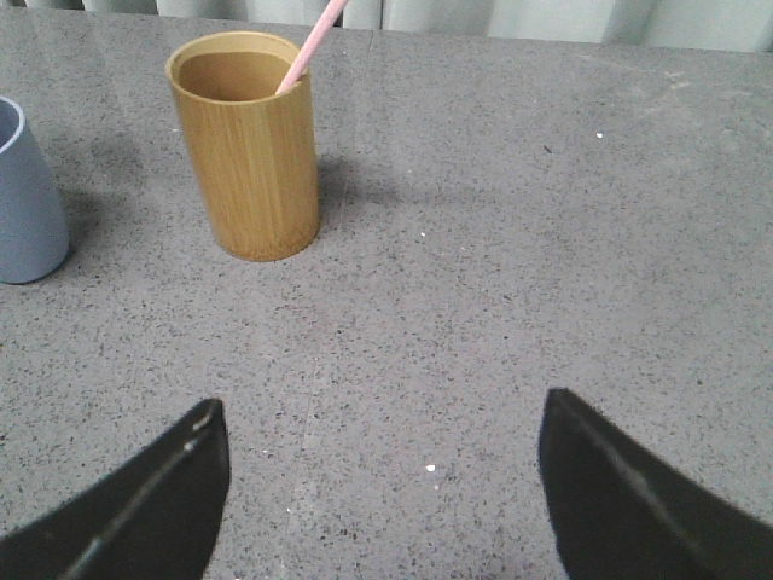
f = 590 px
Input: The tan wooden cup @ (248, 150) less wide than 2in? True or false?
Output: false
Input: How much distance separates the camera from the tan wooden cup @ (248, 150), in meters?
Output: about 0.343m
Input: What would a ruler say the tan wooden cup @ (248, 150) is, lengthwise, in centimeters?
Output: about 14.6cm
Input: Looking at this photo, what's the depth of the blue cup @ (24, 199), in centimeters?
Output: about 35.8cm
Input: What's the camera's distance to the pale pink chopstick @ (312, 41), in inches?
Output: about 12.3in
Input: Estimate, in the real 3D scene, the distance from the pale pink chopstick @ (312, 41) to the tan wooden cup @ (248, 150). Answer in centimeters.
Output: about 7.1cm
